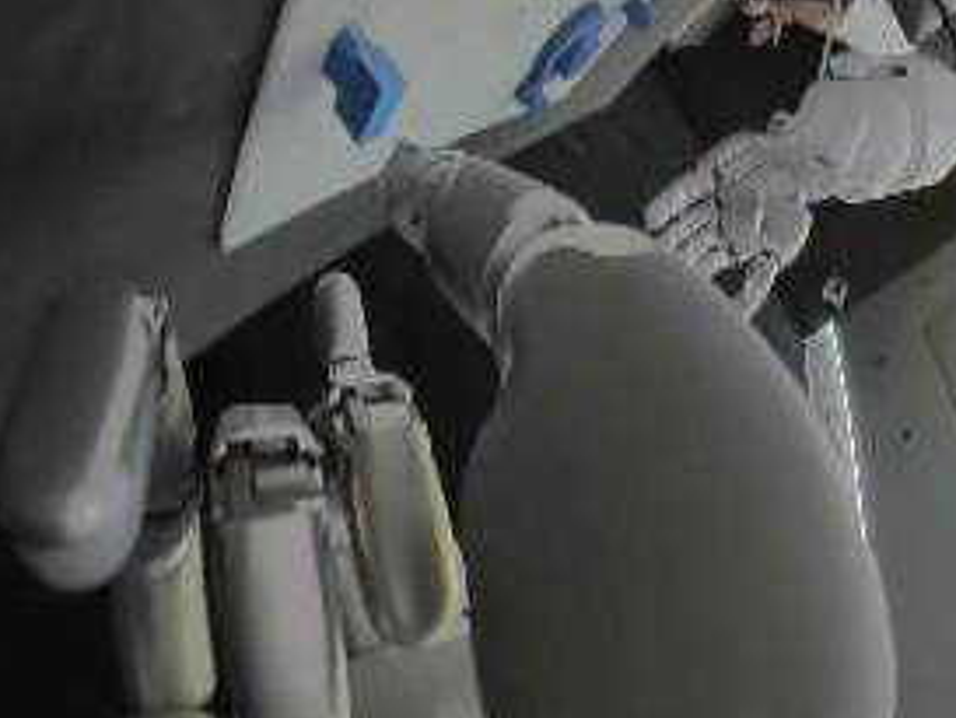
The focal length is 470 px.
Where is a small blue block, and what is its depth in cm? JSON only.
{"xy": [362, 78], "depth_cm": 12.9}
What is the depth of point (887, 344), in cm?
207.1
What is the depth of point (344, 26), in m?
0.128
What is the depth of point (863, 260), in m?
2.422
